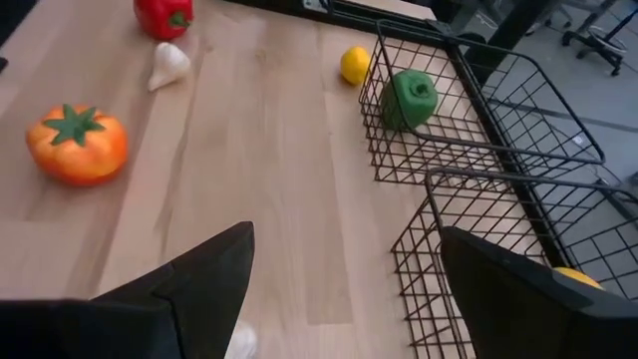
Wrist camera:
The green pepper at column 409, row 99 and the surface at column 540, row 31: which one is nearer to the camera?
The green pepper at column 409, row 99, by the look of it.

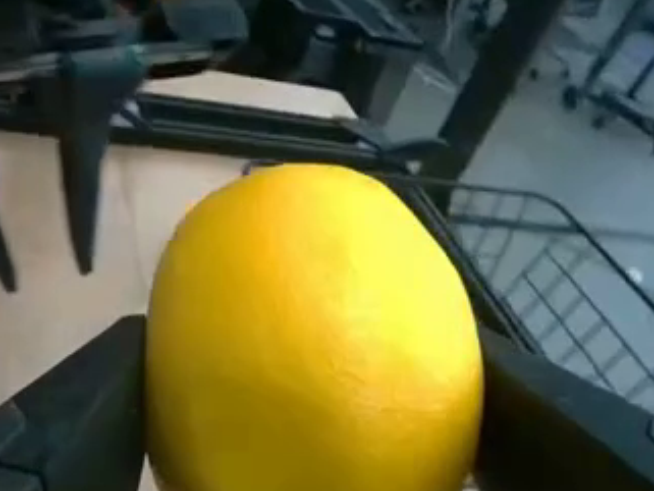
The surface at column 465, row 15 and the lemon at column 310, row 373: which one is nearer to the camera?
The lemon at column 310, row 373, by the look of it.

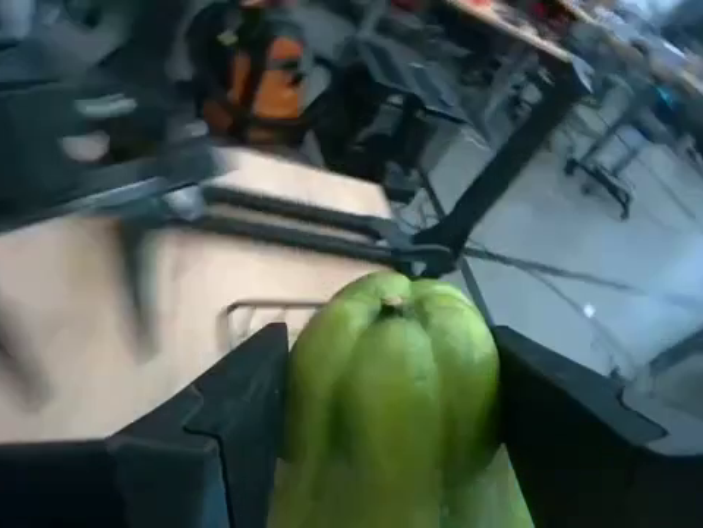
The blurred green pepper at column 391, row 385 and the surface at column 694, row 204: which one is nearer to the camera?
The blurred green pepper at column 391, row 385, by the look of it.

